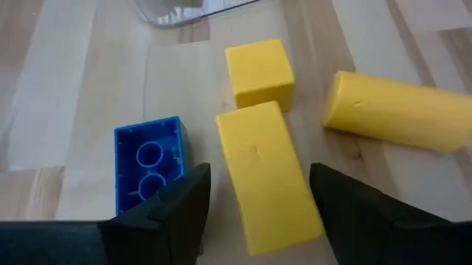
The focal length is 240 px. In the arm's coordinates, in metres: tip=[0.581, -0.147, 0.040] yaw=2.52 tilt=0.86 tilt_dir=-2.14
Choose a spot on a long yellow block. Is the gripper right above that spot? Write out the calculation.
Long yellow block: pixel (269, 177)
Where the gripper would land: (260, 176)
Offset right in the image: about 0.003 m
Offset up in the image: about -0.005 m
Image right, in the arm's axes = (cos(yaw), sin(yaw)) = (cos(2.52), sin(2.52)) = (-0.813, 0.582)
Image up, in the arm's axes = (-sin(yaw), cos(yaw)) = (-0.582, -0.813)
Move = offset right * image right + offset up * image up = 0.003 * (-0.813, 0.582) + (-0.005) * (-0.582, -0.813) = (0.000, 0.006) m
New position = tip + move = (0.581, -0.147) + (0.000, 0.006) = (0.581, -0.141) m
Length of the move = sqrt(0.000^2 + 0.006^2) = 0.006 m
Lined up (within 0.02 m)? 0.006 < 0.02, so yes
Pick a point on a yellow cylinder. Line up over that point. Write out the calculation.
Yellow cylinder: pixel (390, 110)
Where the gripper would land: (260, 176)
Offset right in the image: about 0.062 m
Offset up in the image: about 0.026 m
Image right, in the arm's axes = (cos(yaw), sin(yaw)) = (cos(2.52), sin(2.52)) = (-0.813, 0.582)
Image up, in the arm's axes = (-sin(yaw), cos(yaw)) = (-0.582, -0.813)
Move = offset right * image right + offset up * image up = 0.062 * (-0.813, 0.582) + 0.026 * (-0.582, -0.813) = (-0.066, 0.015) m
New position = tip + move = (0.581, -0.147) + (-0.066, 0.015) = (0.515, -0.132) m
Length of the move = sqrt((-0.066)^2 + 0.015^2) = 0.068 m
Lined up before the move (within 0.02 m)? 0.068 >= 0.02, so no
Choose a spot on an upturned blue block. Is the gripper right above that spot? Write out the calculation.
Upturned blue block: pixel (147, 159)
Where the gripper would land: (260, 176)
Offset right in the image: about -0.055 m
Offset up in the image: about 0.010 m
Image right, in the arm's axes = (cos(yaw), sin(yaw)) = (cos(2.52), sin(2.52)) = (-0.813, 0.582)
Image up, in the arm's axes = (-sin(yaw), cos(yaw)) = (-0.582, -0.813)
Move = offset right * image right + offset up * image up = -0.055 * (-0.813, 0.582) + 0.010 * (-0.582, -0.813) = (0.039, -0.040) m
New position = tip + move = (0.581, -0.147) + (0.039, -0.040) = (0.620, -0.187) m
Length of the move = sqrt(0.039^2 + (-0.040)^2) = 0.056 m
Lined up (within 0.02 m)? 0.056 >= 0.02, so no
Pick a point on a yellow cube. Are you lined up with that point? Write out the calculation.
Yellow cube: pixel (257, 70)
Where the gripper would land: (260, 176)
Offset right in the image: about 0.001 m
Offset up in the image: about 0.049 m
Image right, in the arm's axes = (cos(yaw), sin(yaw)) = (cos(2.52), sin(2.52)) = (-0.813, 0.582)
Image up, in the arm's axes = (-sin(yaw), cos(yaw)) = (-0.582, -0.813)
Move = offset right * image right + offset up * image up = 0.001 * (-0.813, 0.582) + 0.049 * (-0.582, -0.813) = (-0.029, -0.039) m
New position = tip + move = (0.581, -0.147) + (-0.029, -0.039) = (0.552, -0.186) m
Length of the move = sqrt((-0.029)^2 + (-0.039)^2) = 0.049 m
Lined up (within 0.02 m)? 0.049 >= 0.02, so no
